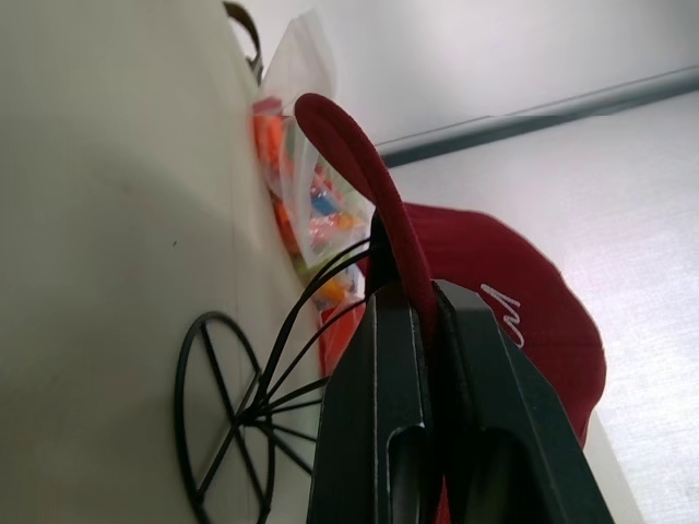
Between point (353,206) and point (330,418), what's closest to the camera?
Point (330,418) is closer.

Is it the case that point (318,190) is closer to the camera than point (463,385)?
No.

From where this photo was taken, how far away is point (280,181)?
0.443 meters or so.

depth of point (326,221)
The depth is 0.460 meters.

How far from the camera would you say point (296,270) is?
Roughly 0.505 meters from the viewpoint.

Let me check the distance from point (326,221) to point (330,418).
About 0.404 meters apart.

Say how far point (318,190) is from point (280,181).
0.040 meters or so.

